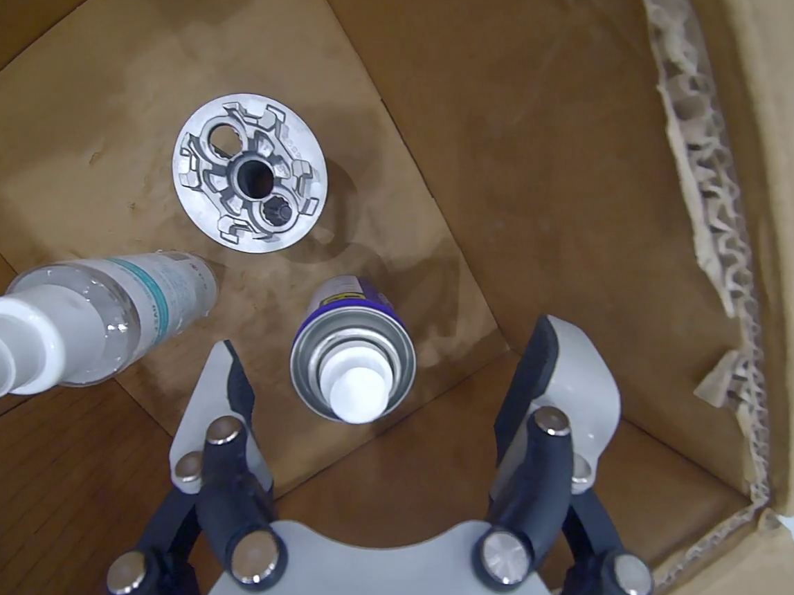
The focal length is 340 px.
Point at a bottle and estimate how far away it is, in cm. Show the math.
Location: (102, 317)
Edges: (74, 262), (97, 383)
Apparent span = √((97 - 74)² + (383 - 262)²) = 123 px
Actual span ≈ 4.4 cm
Distance = focal length × actual span / apparent span = 340 × 4.4 / 123 = 12.2 cm
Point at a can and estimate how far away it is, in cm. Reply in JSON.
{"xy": [353, 357], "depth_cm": 10.8}
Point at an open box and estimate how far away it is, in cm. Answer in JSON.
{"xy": [584, 123], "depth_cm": 7.4}
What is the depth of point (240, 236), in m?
0.148
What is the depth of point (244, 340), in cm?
20.5
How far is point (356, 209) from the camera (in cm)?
19.5
